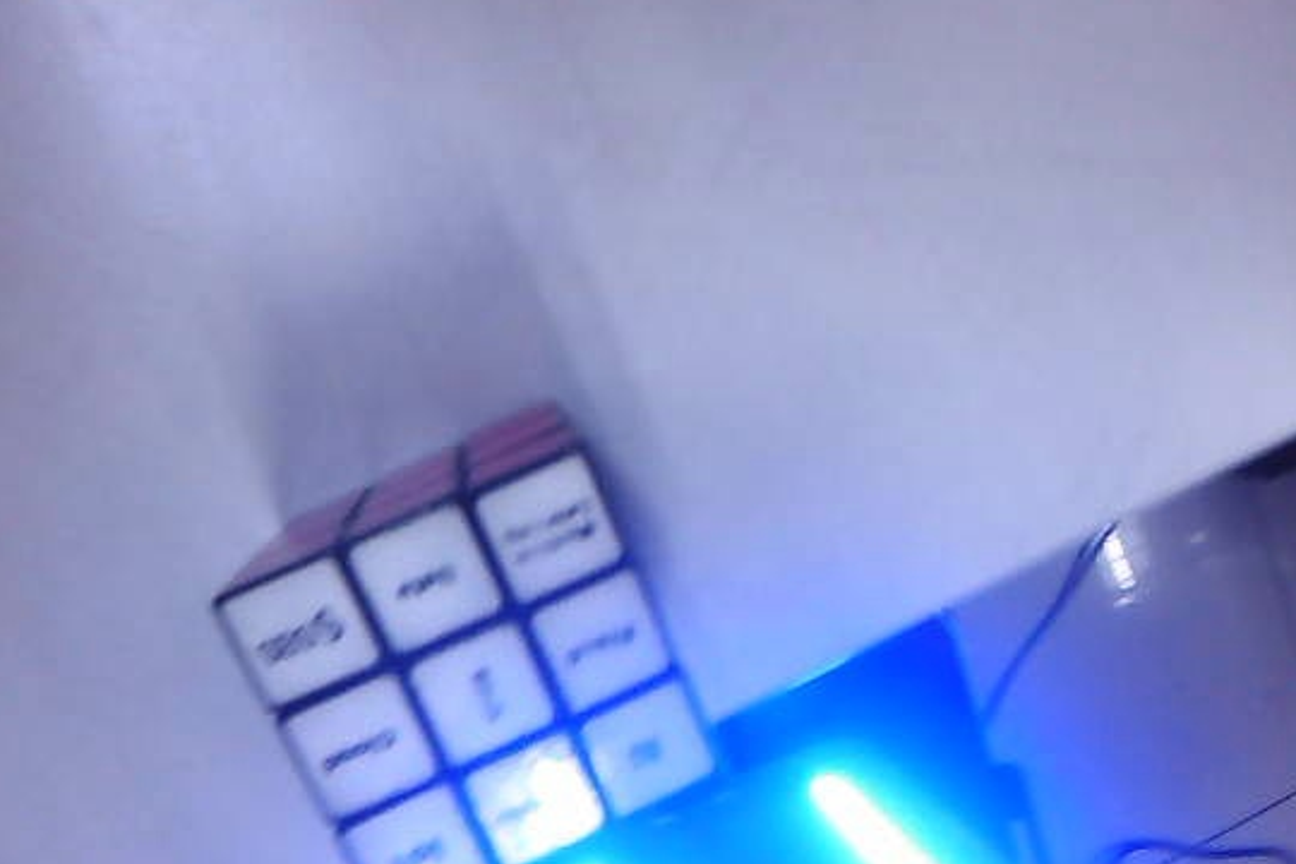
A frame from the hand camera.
**Question:** I want to know how far the cube seen at (363, 750) is from the camera. A rough figure will do. Reply in plain English.
**Answer:** It's about 6 in away.

